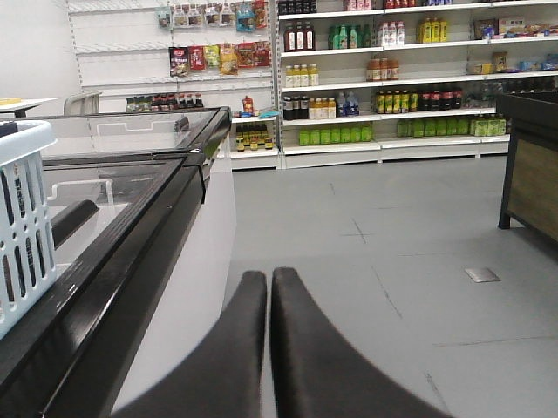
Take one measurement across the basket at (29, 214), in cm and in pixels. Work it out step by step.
Physical span: about 16.1 cm
Endpoints: (29, 121), (29, 309)
Span in the image = 309 - 121 = 188 px
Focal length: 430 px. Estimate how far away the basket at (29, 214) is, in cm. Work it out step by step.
Distance = focal length * physical span / span in the image = 430 * 16.1 / 188 = 36.8 cm
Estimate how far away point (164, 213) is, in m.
0.589
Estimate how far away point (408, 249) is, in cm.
229.9
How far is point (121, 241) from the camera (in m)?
0.509
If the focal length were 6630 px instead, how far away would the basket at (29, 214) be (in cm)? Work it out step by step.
Distance = focal length * physical span / span in the image = 6630 * 16.1 / 188 = 567.8 cm
